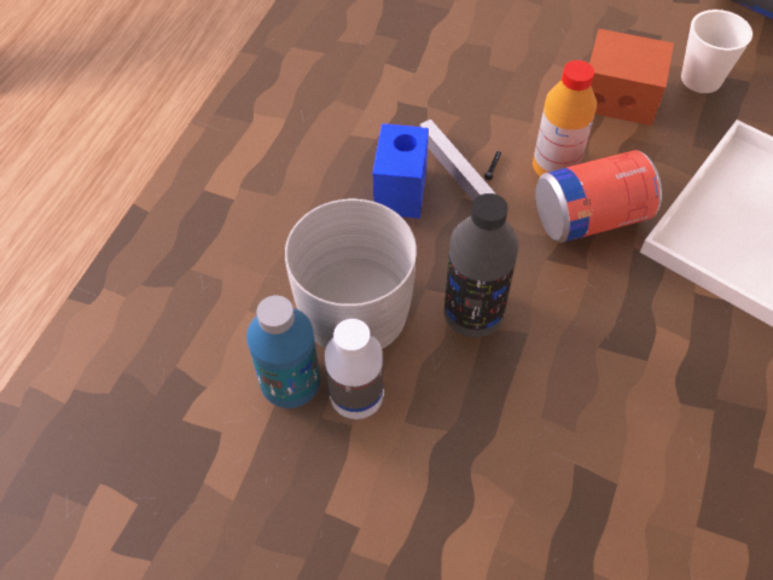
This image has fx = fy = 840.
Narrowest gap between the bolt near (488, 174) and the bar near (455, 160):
1.3 centimeters
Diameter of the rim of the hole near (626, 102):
2.0 centimeters
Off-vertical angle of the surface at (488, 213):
89 degrees
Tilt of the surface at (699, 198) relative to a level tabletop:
0 degrees
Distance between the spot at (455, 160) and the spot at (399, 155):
8.5 centimeters
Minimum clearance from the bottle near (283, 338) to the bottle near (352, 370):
1.2 centimeters
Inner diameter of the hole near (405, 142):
2.5 centimeters
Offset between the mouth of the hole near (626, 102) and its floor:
0.6 centimeters
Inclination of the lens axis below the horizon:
57 degrees
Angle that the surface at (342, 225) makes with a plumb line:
2 degrees
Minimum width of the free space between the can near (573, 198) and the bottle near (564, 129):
1.8 centimeters
